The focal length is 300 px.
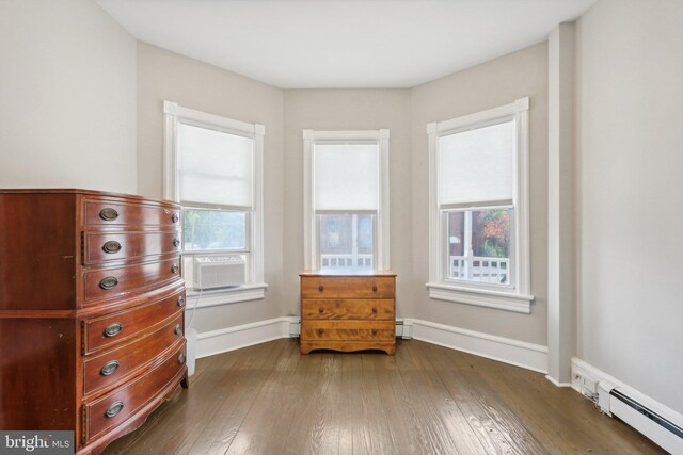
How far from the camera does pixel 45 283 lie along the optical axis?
4.49 feet

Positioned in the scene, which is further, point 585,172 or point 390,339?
point 390,339

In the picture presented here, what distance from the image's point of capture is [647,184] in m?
1.75

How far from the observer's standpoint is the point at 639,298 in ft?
5.93

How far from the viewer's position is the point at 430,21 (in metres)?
2.27

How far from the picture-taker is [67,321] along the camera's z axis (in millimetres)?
1362

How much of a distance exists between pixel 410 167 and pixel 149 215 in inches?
97.1

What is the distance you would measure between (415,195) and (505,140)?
0.97 m

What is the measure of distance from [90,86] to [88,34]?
14.0 inches

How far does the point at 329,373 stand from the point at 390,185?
1.93m

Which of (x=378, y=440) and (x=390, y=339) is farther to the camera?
(x=390, y=339)

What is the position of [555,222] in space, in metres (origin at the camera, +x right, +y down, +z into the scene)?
(1.66, -0.04, 2.33)

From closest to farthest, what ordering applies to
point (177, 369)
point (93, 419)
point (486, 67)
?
point (93, 419), point (177, 369), point (486, 67)

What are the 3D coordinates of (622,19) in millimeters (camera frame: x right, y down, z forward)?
(1778, -1316, 1901)

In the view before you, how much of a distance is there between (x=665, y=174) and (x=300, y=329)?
2948mm

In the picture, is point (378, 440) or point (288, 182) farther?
point (288, 182)

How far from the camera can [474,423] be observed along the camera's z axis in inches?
71.7

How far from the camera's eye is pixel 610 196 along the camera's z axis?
1988 mm

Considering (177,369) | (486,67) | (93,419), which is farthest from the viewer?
(486,67)

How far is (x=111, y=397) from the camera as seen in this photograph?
1513 millimetres

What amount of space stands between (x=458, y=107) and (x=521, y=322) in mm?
2089

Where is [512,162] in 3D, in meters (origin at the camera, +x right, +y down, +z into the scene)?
(1.52, -0.58, 2.67)

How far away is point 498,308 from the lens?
273cm
